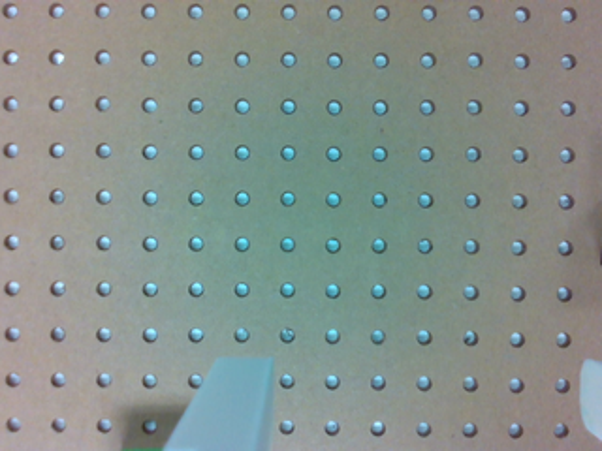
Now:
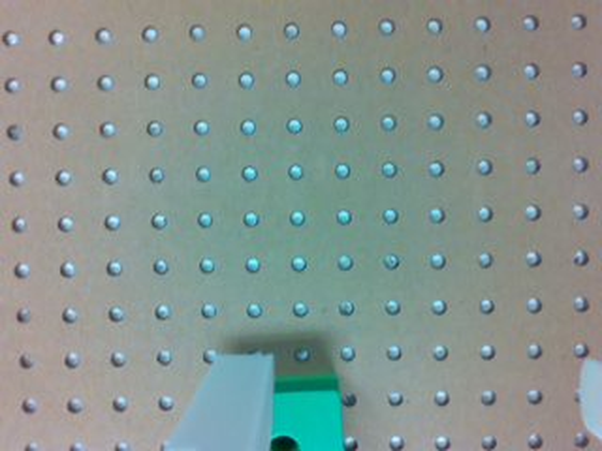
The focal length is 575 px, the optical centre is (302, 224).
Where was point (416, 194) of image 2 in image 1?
[313, 270]
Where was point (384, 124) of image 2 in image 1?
[284, 201]
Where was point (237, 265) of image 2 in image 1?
[135, 334]
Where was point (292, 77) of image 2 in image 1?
[195, 152]
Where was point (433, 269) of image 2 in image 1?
[327, 344]
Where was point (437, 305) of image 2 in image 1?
[330, 379]
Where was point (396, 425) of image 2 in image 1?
out of view
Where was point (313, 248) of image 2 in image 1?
[210, 320]
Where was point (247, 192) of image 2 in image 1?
[147, 262]
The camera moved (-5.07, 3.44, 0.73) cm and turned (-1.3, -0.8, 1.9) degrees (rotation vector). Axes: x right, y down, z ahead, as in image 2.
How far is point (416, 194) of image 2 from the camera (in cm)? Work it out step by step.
Same point in image 1: (313, 270)
Lens distortion: small
Corrected for the turn = (313, 270) rotated by (1.3, 0.8, -1.9) degrees = (322, 256)
Parallax in x = 322 − 416 = -94 px
Pixels from centre = 322 − 302 = 20 px
Depth = (focal length × move right − pixels from centre × move ahead) / parallax = (575 × (-5.07) − 20 × 0.73) / (-94) = (-2915.25 − 14.6) / (-94) = -2929.85 / (-94) = 31.2 cm
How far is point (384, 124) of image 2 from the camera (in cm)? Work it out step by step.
Same point in image 1: (284, 201)
Lens distortion: small
Corrected for the turn = (284, 201) rotated by (1.3, 0.8, -1.9) degrees = (291, 188)
Parallax in x = 291 − 384 = -93 px
Pixels from centre = 291 − 302 = -11 px
Depth = (focal length × move right − pixels from centre × move ahead) / parallax = (575 × (-5.07) − (-11) × 0.73) / (-93) = (-2915.25 − (-8.03)) / (-93) = -2907.22 / (-93) = 31.3 cm
